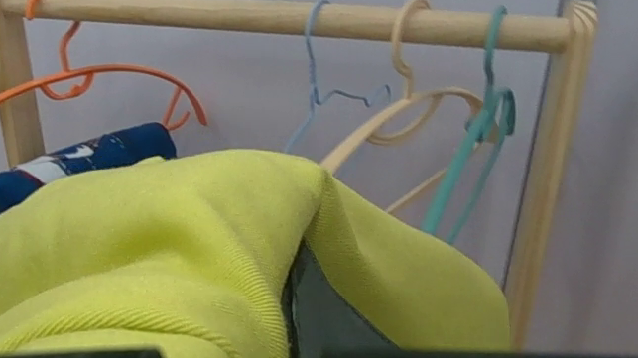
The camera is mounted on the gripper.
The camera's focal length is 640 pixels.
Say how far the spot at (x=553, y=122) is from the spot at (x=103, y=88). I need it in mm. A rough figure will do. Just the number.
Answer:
537
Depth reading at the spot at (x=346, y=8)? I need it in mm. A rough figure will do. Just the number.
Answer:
534
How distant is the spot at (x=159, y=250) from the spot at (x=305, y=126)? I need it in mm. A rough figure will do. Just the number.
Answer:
697
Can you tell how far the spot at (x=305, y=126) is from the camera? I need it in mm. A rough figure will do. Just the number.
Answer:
792
